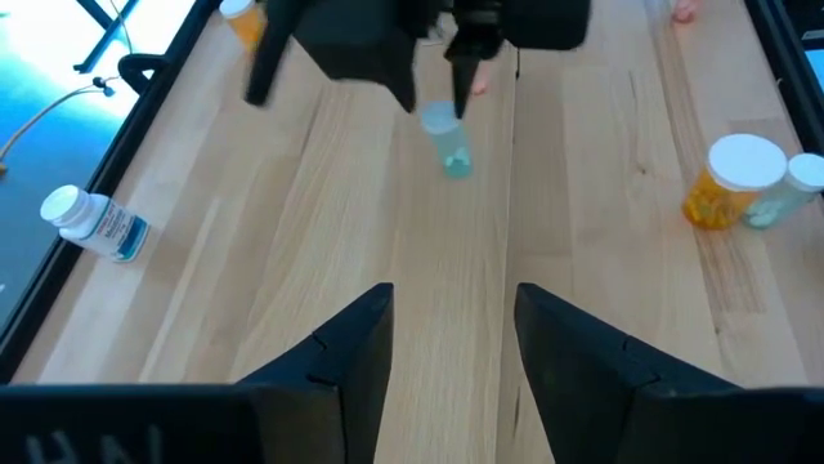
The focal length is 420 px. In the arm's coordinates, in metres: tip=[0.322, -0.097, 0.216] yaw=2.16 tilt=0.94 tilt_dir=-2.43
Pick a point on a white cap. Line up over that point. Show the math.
White cap: at (748, 160)
Spot straight below the gripper: (481, 423)
Gap right in the picture ≈ 0.196 m
Gap up in the picture ≈ 0.155 m
Picture right, in the arm's axes = (cos(yaw), sin(yaw)) = (cos(2.16), sin(2.16)) = (-0.556, 0.831)
Picture up, in the arm's axes = (-sin(yaw), cos(yaw)) = (-0.831, -0.556)
Move = gap right × picture right + gap up × picture up = 0.196 × (-0.556, 0.831) + 0.155 × (-0.831, -0.556) = (-0.238, 0.077) m
Goal = tip + move = (0.322, -0.097) + (-0.238, 0.077) = (0.084, -0.020) m
Length of the move = √((-0.238)² + 0.077²) = 0.250 m
Lined up already (within 0.02 m)? 0.250 ≥ 0.02, so no
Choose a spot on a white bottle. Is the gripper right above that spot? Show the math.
White bottle: at (98, 226)
Spot straight below the gripper: (481, 423)
Gap right in the picture ≈ -0.357 m
Gap up in the picture ≈ 0.184 m
Picture right, in the arm's axes = (cos(yaw), sin(yaw)) = (cos(2.16), sin(2.16)) = (-0.556, 0.831)
Picture up, in the arm's axes = (-sin(yaw), cos(yaw)) = (-0.831, -0.556)
Move = gap right × picture right + gap up × picture up = -0.357 × (-0.556, 0.831) + 0.184 × (-0.831, -0.556) = (0.046, -0.399) m
Goal = tip + move = (0.322, -0.097) + (0.046, -0.399) = (0.368, -0.496) m
Length of the move = √(0.046² + (-0.399)²) = 0.402 m
Lined up (within 0.02 m)? 0.402 ≥ 0.02, so no
